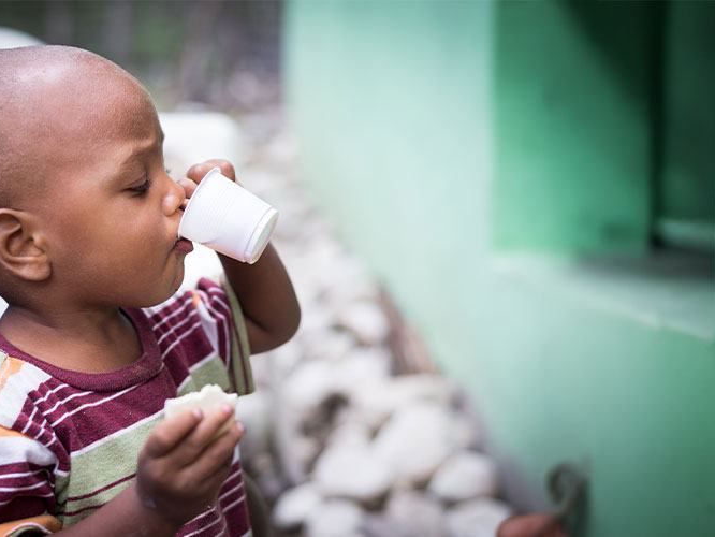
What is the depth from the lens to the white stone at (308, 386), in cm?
249.6
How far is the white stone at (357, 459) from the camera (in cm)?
209.0
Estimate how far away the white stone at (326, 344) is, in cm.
275.6
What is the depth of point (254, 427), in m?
2.109
